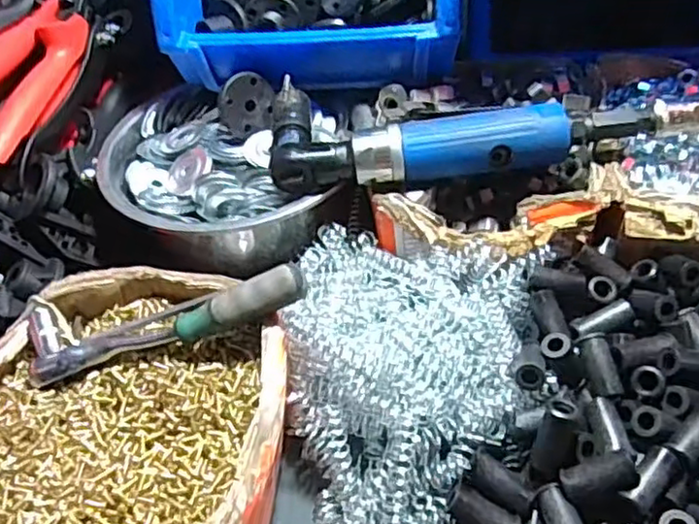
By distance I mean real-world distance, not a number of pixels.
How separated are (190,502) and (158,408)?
55mm

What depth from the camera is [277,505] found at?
13.95 inches

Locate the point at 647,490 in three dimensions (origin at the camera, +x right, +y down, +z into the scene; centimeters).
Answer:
(13.3, 10.2, 30.4)

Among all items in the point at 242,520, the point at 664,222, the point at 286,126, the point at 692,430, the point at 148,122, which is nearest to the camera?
the point at 242,520

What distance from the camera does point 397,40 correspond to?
44.9cm

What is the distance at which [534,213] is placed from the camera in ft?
1.288

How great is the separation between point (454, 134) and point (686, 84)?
0.635ft

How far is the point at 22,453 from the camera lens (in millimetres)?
325

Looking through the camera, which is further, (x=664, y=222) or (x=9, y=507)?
(x=664, y=222)

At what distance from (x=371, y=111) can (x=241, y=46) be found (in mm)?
99

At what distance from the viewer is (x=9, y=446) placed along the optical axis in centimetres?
32.9

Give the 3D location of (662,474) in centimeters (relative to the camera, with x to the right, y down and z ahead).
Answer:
(14.2, 9.6, 30.8)

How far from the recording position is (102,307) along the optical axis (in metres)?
0.388

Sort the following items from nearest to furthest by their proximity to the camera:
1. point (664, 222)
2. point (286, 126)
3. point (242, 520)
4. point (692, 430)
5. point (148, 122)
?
1. point (242, 520)
2. point (692, 430)
3. point (664, 222)
4. point (286, 126)
5. point (148, 122)

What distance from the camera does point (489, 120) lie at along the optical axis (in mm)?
399

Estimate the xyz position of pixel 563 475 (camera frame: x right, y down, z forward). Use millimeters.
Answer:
(99, 99, 313)

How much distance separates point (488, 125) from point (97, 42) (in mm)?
314

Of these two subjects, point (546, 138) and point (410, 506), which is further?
point (546, 138)

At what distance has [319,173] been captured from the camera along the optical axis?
409 mm

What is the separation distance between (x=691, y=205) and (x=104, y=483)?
34.2 centimetres

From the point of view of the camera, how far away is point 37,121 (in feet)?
1.500

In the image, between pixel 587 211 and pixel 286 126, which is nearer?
pixel 587 211

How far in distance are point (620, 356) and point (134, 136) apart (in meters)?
0.364
